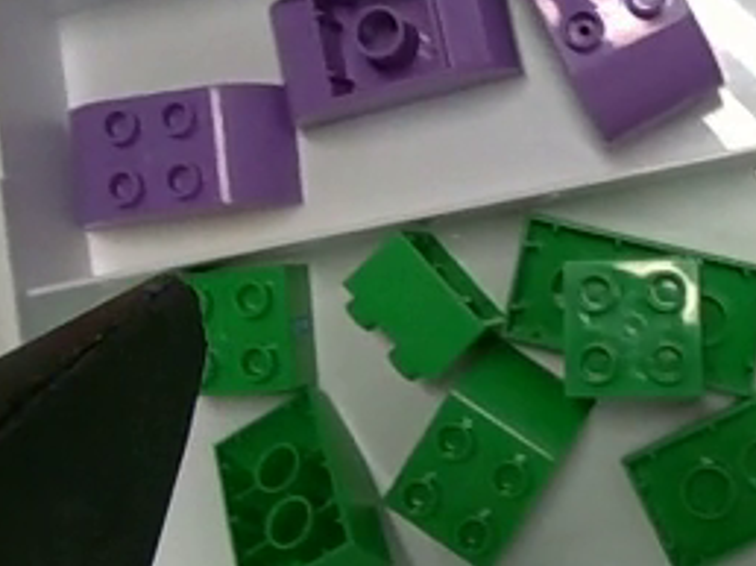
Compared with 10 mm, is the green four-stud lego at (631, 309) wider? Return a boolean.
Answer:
true
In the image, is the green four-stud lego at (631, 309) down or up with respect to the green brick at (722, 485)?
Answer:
up
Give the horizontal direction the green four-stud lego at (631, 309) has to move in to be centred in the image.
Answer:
left
